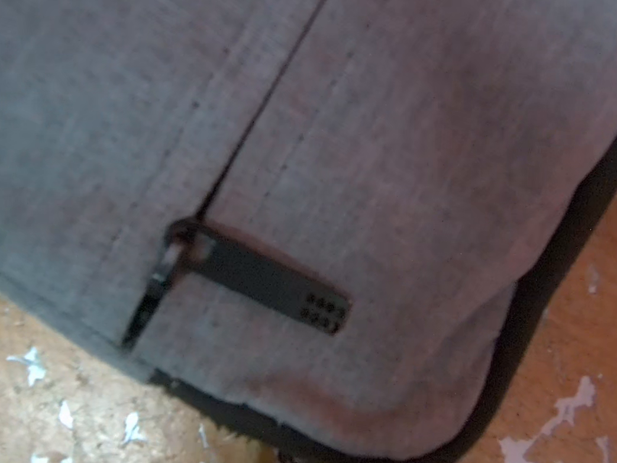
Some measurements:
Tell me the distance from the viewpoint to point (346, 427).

~8.6 centimeters.

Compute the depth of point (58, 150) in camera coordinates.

~7.3 centimeters.

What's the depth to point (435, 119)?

~8.6 centimeters.

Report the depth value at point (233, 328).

~8.2 centimeters.

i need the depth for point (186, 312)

~8.0 centimeters.

